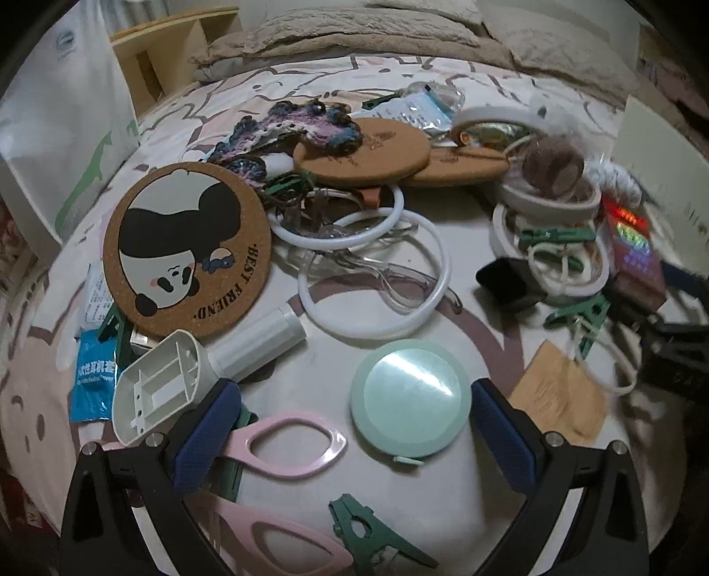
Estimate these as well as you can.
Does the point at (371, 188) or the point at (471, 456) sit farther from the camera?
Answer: point at (371, 188)
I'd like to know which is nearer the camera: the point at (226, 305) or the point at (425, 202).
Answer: point at (226, 305)
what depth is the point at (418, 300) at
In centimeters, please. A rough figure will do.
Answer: 13
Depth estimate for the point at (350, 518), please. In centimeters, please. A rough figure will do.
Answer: 8
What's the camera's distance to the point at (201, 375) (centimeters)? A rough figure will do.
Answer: 10
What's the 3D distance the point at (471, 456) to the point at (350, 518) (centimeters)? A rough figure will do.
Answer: 5
